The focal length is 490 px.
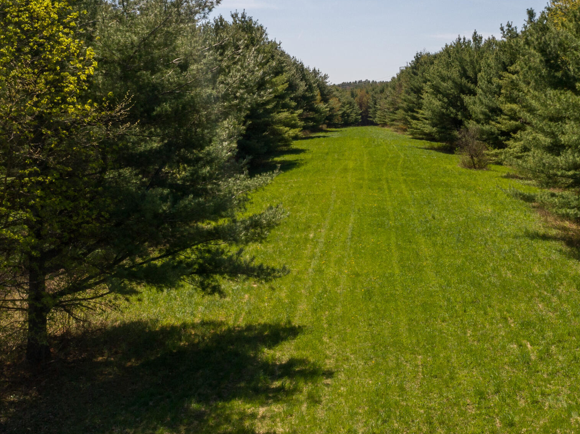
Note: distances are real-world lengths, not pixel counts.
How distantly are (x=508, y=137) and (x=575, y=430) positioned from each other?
28531 mm

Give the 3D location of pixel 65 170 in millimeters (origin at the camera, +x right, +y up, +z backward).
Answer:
(-4014, 926, -9364)

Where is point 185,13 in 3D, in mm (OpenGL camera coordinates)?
(-2283, 4562, -10619)

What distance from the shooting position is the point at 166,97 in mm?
10500

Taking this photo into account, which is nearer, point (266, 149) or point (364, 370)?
point (364, 370)

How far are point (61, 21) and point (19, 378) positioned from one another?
737 cm

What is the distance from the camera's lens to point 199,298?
1567 cm

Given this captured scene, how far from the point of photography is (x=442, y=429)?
8704 millimetres

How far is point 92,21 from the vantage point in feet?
34.3

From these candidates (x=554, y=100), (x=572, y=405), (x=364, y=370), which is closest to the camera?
(x=572, y=405)

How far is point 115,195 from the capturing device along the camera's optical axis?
9.95 metres

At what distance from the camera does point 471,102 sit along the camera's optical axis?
35.3 m

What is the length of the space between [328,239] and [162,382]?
10.4m

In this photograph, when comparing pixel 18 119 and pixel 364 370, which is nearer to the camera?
pixel 18 119

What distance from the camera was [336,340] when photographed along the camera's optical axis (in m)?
12.4

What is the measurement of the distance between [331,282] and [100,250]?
766 centimetres

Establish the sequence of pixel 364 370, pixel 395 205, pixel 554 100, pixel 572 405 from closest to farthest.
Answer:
pixel 572 405, pixel 364 370, pixel 554 100, pixel 395 205

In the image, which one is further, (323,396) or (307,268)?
(307,268)

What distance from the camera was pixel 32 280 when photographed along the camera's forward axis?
10436 millimetres

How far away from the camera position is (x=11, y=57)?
28.3 feet

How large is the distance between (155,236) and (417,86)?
55938mm

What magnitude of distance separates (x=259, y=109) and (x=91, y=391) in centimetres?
2405

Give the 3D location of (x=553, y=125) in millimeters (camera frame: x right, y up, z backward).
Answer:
(9928, 3451, -17000)
